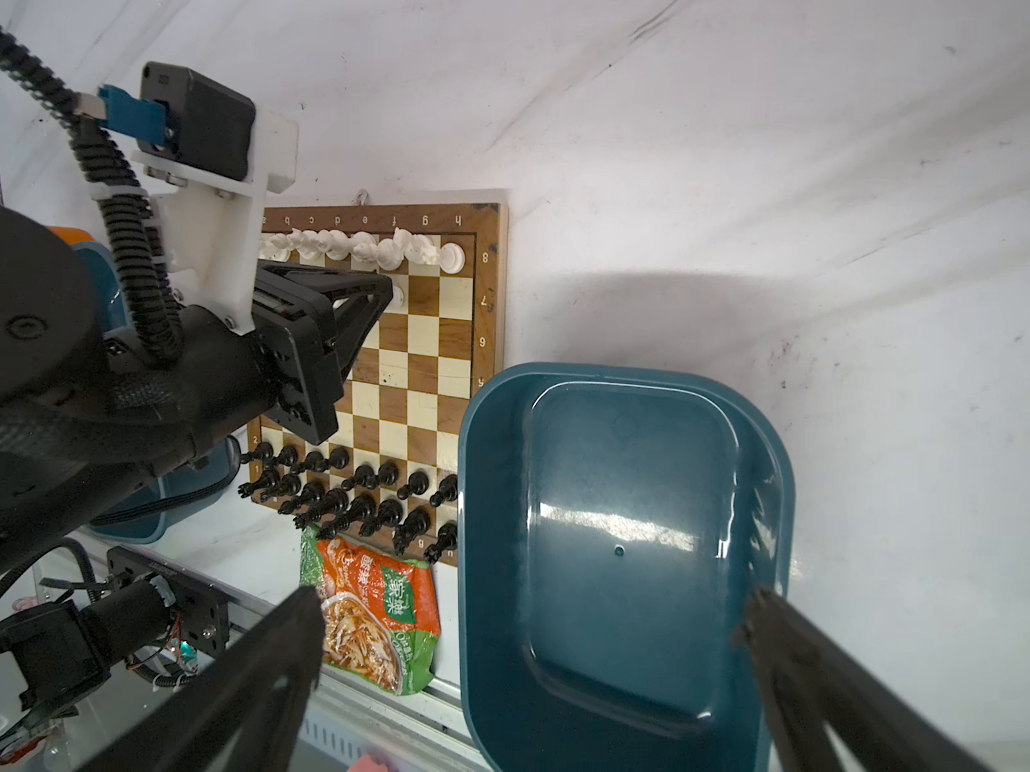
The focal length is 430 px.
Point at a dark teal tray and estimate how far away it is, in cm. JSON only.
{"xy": [629, 484], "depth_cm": 27.3}
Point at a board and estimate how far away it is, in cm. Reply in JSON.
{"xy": [432, 349], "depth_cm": 30.0}
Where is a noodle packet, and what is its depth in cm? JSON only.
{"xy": [376, 590], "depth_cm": 34.7}
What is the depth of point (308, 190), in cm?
34.3
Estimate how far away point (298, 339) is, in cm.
18.9
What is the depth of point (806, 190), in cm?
22.1
